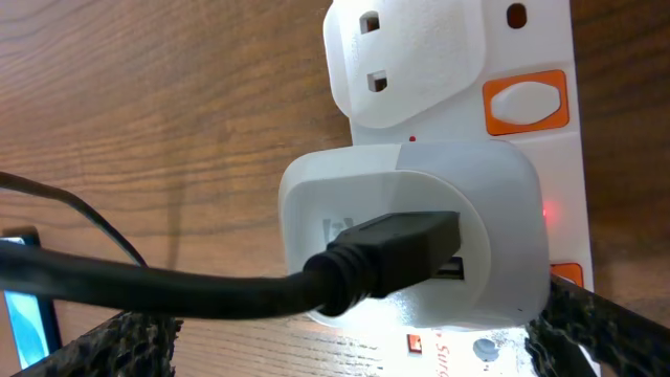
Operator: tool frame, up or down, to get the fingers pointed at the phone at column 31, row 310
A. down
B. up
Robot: A
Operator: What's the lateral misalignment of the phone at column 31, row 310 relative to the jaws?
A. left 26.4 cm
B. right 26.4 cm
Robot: A
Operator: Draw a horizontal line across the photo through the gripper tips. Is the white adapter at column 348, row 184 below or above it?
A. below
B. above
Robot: B
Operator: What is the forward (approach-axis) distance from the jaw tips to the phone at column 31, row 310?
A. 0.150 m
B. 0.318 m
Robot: A
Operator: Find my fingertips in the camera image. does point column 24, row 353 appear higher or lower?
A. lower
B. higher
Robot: A
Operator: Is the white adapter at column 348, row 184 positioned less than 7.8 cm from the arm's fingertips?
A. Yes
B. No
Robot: A
